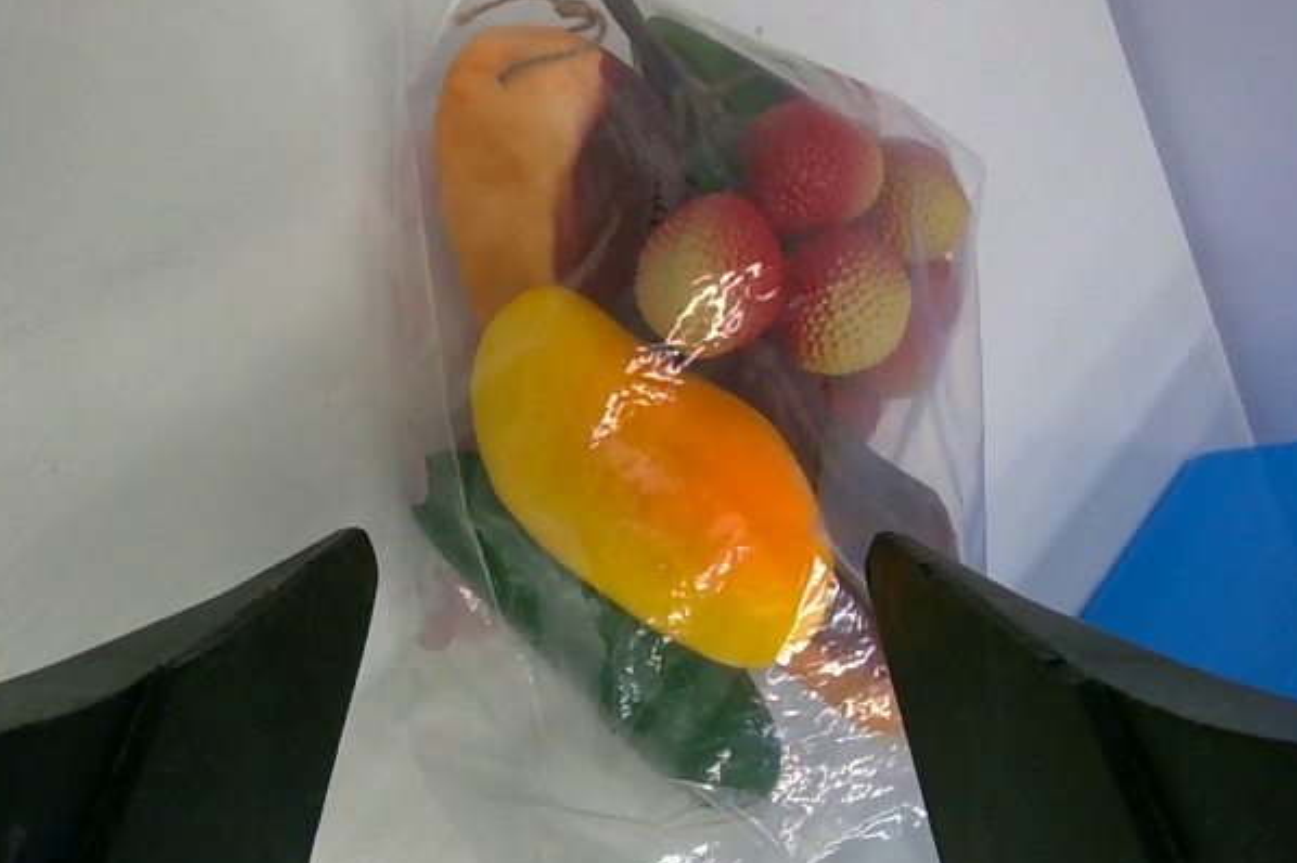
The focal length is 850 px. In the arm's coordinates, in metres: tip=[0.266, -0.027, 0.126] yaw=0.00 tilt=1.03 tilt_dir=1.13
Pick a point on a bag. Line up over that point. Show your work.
Bag: pixel (688, 278)
Going straight down, the gripper lands at: (389, 521)
Error right in the image ≈ 0.039 m
Error up in the image ≈ 0.061 m
Image right, in the arm's axes = (cos(yaw), sin(yaw)) = (cos(0.00), sin(0.00)) = (1.000, 0.000)
Image up, in the arm's axes = (-sin(yaw), cos(yaw)) = (0.000, 1.000)
Move = error right · image right + error up · image up = 0.039 · (1.000, 0.000) + 0.061 · (0.000, 1.000) = (0.039, 0.061) m
New position = tip + move = (0.266, -0.027) + (0.039, 0.061) = (0.305, 0.034) m
Distance to move = √(0.039² + 0.061²) = 0.072 m
Lined up before moving (within 0.02 m)? 0.072 ≥ 0.02, so no
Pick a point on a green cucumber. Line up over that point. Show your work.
Green cucumber: pixel (692, 714)
Going straight down, the gripper lands at: (389, 521)
Error right in the image ≈ 0.074 m
Error up in the image ≈ -0.056 m
Image right, in the arm's axes = (cos(yaw), sin(yaw)) = (cos(0.00), sin(0.00)) = (1.000, 0.000)
Image up, in the arm's axes = (-sin(yaw), cos(yaw)) = (0.000, 1.000)
Move = error right · image right + error up · image up = 0.074 · (1.000, 0.000) + (-0.056) · (0.000, 1.000) = (0.074, -0.056) m
New position = tip + move = (0.266, -0.027) + (0.074, -0.056) = (0.340, -0.083) m
Distance to move = √(0.074² + (-0.056)²) = 0.093 m
Lined up before moving (within 0.02 m)? 0.093 ≥ 0.02, so no
